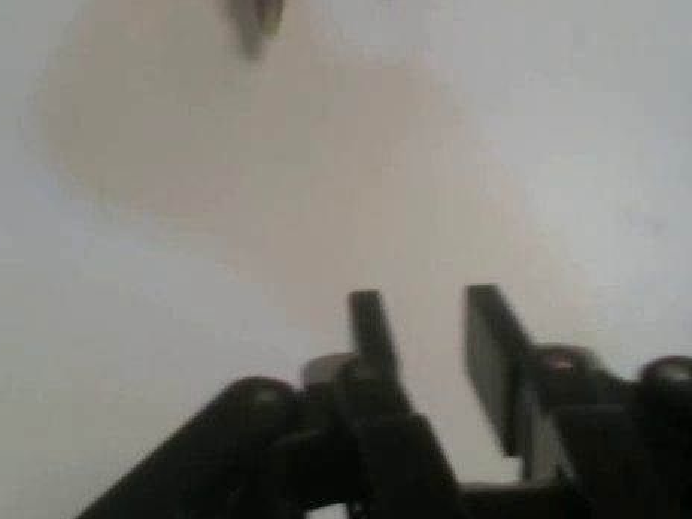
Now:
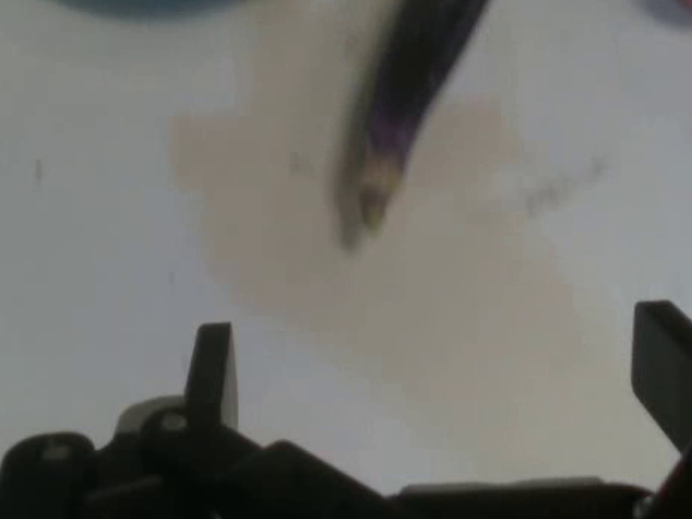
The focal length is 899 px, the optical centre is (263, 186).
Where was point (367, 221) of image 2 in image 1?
[264, 27]
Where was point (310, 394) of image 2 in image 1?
[235, 206]
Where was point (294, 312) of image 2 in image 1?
[206, 130]
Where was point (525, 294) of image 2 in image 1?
[432, 73]
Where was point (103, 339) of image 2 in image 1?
[15, 189]
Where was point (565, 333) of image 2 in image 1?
[475, 104]
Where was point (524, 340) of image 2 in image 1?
[436, 118]
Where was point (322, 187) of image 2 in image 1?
[215, 1]
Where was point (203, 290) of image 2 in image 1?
[110, 124]
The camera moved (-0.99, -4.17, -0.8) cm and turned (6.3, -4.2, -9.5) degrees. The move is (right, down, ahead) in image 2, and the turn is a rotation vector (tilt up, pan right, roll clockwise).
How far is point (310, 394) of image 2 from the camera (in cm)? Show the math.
Same point in image 1: (235, 206)
Lens distortion: small
Corrected for the turn = (235, 206) rotated by (-6.3, 4.2, 9.5) degrees = (290, 306)
Parallax in y = 306 - 394 = -88 px
Pixels from centre = 306 - 186 = 120 px
Depth = (focal length * move down - pixels from centre * move ahead) / parallax = (899 * (-4.17) - 120 * (-0.8)) / (-88) = (-3748.83 - (-96)) / (-88) = -3652.83 / (-88) = 41.5 cm
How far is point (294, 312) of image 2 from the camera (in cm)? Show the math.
Same point in image 1: (206, 130)
Lens distortion: small
Corrected for the turn = (206, 130) rotated by (-6.3, 4.2, 9.5) degrees = (274, 225)
Parallax in y = 225 - 312 = -87 px
Pixels from centre = 225 - 186 = 39 px
Depth = (focal length * move down - pixels from centre * move ahead) / parallax = (899 * (-4.17) - 39 * (-0.8)) / (-87) = (-3748.83 - (-31.2)) / (-87) = -3717.63 / (-87) = 42.7 cm
